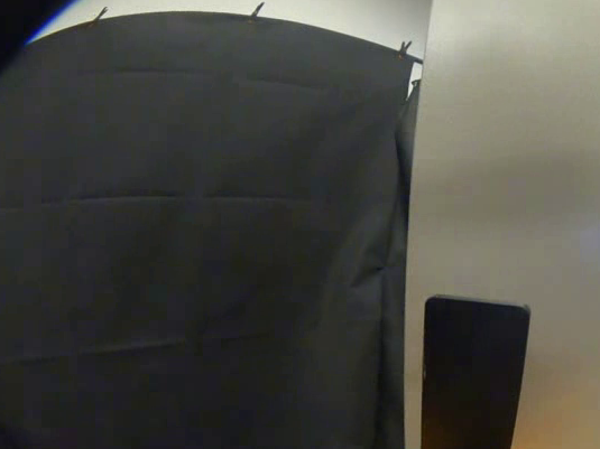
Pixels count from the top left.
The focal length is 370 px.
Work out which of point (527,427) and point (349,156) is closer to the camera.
point (527,427)
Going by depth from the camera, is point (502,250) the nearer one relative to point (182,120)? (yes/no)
yes
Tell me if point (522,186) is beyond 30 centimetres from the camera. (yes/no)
no
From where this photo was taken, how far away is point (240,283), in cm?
65.4
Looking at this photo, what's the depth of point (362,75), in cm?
79.6
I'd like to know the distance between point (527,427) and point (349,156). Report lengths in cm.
69.1
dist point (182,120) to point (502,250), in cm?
61.8
